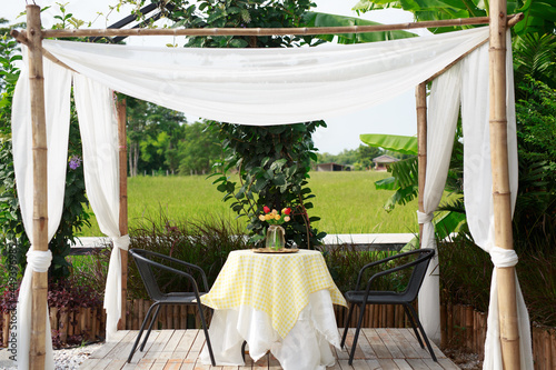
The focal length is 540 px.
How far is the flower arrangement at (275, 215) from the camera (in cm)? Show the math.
Opposite edges: (258, 215), (290, 217)
True span ≈ 22.5 cm
Span in pixels = √((290 - 258)² + (217 - 215)²) = 32 px
Distance from the camera = focal length × true span / span in pixels = 540 × 22.5 / 32 = 379.7 cm
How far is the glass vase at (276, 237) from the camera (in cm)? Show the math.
Opposite edges: (275, 224), (275, 250)
True span ≈ 18.5 cm
Span in pixels = 250 - 224 = 26 px
Distance from the camera = focal length × true span / span in pixels = 540 × 18.5 / 26 = 384.2 cm
